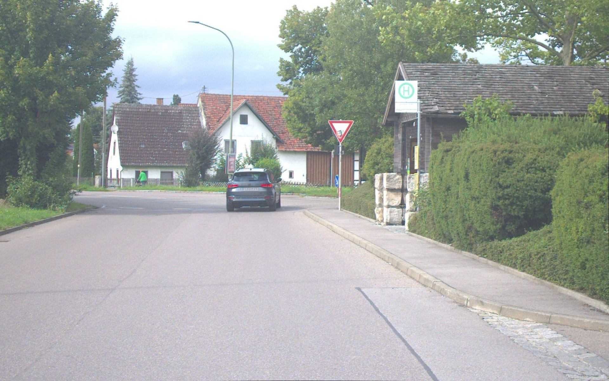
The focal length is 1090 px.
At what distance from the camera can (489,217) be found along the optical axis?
15968 mm

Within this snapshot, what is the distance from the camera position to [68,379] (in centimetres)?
798

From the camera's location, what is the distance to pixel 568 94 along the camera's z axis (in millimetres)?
24152

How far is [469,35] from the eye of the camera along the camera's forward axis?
3207 cm

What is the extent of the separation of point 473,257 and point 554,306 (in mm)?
5897

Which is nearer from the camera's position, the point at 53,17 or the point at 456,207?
the point at 456,207

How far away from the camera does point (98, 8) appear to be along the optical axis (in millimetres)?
38559

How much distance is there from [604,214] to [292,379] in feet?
13.6

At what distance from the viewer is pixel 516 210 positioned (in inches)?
596

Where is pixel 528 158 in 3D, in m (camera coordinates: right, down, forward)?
(3.15, -0.39, 15.16)

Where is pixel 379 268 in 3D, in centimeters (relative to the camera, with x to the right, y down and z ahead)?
(121, 127, 1712)

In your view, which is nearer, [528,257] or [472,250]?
[528,257]

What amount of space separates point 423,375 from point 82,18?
1244 inches

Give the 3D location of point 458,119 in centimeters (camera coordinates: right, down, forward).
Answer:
(335, -143, 2335)

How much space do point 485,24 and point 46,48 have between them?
15049 millimetres

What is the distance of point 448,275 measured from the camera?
48.7 ft

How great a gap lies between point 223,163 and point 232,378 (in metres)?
67.7

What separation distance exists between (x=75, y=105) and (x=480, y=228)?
23207mm

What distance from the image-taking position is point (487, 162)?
16061 mm

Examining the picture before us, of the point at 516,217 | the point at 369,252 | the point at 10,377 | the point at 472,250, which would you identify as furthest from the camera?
the point at 369,252

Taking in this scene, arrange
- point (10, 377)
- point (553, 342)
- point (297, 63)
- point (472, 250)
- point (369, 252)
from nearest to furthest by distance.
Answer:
point (10, 377)
point (553, 342)
point (472, 250)
point (369, 252)
point (297, 63)

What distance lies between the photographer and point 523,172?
49.3ft

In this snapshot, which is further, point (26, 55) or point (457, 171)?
point (26, 55)
